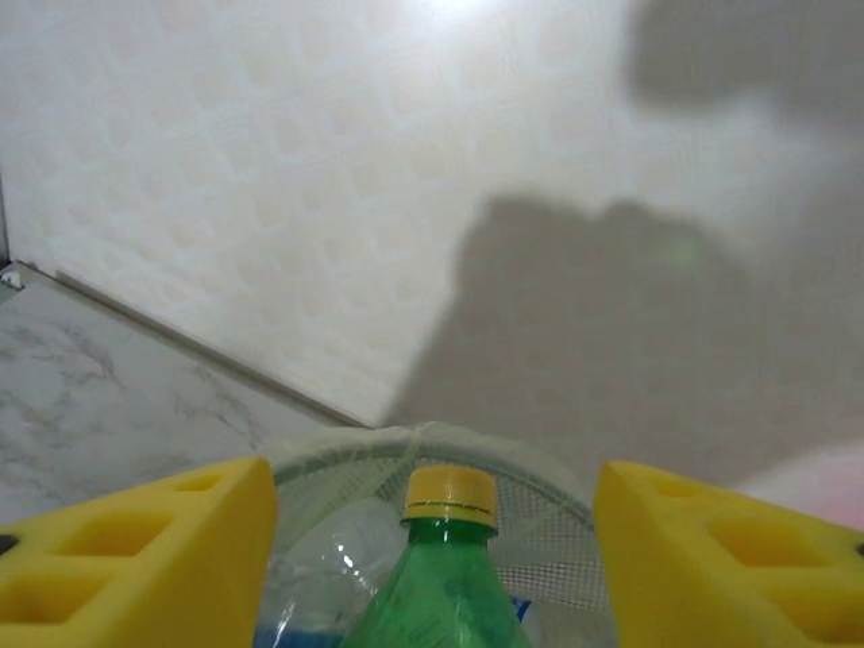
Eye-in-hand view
(1) What's the left/right, up/down, in/out move that gets the jaws onto the green bottle, in cm?
Solution: The move is 0.2cm right, 6.9cm down and 2.3cm forward.
